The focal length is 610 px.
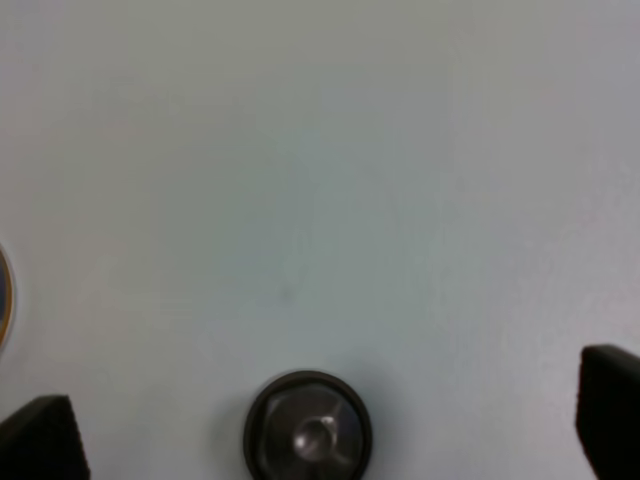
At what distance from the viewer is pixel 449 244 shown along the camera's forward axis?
0.183m

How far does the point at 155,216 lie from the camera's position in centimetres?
18.0

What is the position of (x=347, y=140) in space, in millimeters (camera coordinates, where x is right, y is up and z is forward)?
(9, 30, 192)

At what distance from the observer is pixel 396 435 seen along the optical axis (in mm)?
164

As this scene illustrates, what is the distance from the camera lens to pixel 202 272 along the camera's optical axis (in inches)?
6.90

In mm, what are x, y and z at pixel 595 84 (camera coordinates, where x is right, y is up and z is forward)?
(92, 51, 205)

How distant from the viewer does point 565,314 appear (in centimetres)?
17.8

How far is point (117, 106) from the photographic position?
19.1 centimetres

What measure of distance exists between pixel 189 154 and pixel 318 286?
2.25 inches

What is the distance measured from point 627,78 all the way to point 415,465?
0.476 feet

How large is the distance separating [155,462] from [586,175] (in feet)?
0.501

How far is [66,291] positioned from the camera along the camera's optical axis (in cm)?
17.1

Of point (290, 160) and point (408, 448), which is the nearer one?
point (408, 448)

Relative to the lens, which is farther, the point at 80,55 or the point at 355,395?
the point at 80,55

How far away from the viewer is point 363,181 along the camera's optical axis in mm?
188

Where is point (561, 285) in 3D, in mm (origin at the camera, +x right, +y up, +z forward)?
(72, -15, 181)

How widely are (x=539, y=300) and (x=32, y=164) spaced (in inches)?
6.11

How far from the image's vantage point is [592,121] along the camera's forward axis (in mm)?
200

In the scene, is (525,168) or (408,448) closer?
(408,448)

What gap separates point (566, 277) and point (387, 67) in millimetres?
87

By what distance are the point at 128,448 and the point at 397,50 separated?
14.7 centimetres
